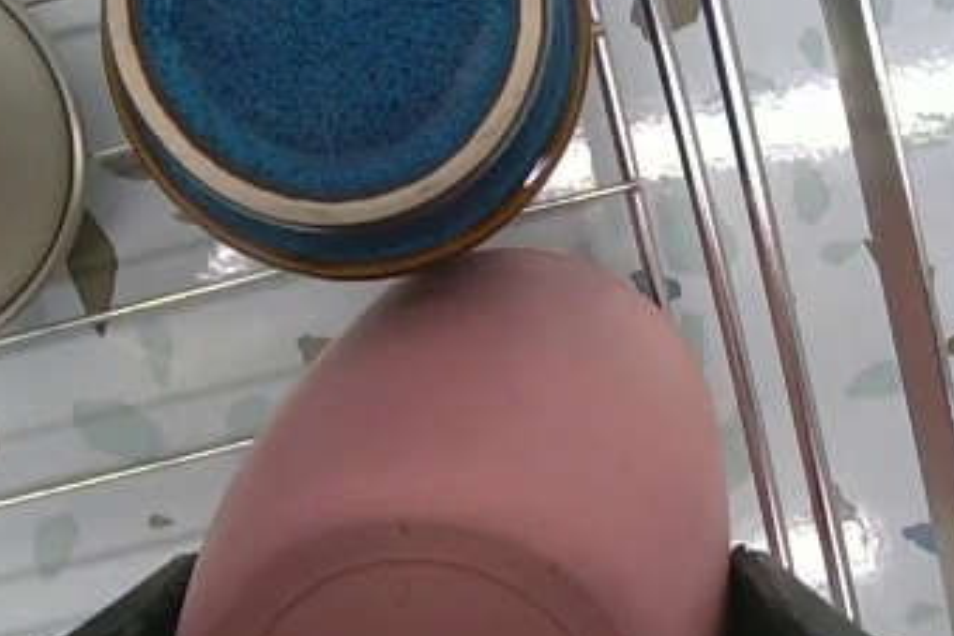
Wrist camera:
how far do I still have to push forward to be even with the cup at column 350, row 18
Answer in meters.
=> Approx. 0.035 meters.
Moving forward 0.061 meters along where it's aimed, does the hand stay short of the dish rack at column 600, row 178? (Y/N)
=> Y.
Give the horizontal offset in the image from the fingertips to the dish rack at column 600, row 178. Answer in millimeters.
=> Should be 22 millimeters to the right.
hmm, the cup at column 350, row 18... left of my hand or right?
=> Should be left.
